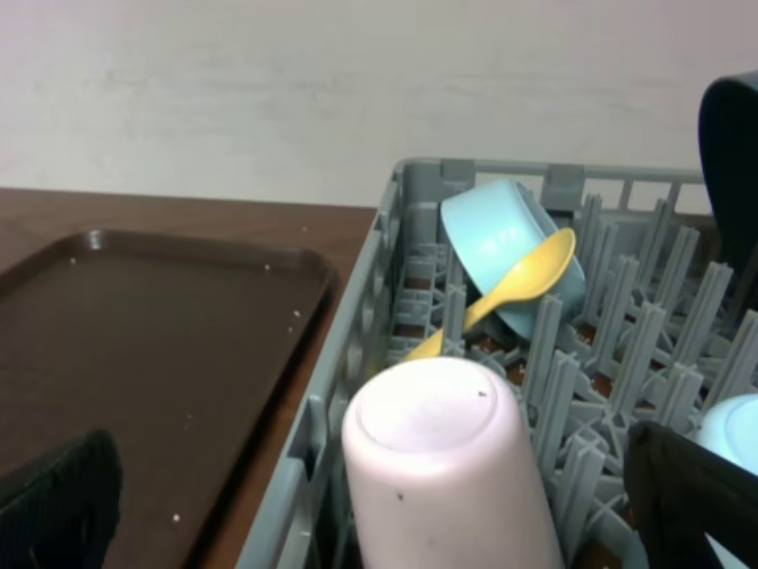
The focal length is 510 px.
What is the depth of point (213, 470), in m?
0.293
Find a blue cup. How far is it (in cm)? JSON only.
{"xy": [498, 223], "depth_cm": 32.1}
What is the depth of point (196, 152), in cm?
63.1
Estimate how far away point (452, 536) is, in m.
0.144
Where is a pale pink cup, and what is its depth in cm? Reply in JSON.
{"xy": [446, 482], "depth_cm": 14.0}
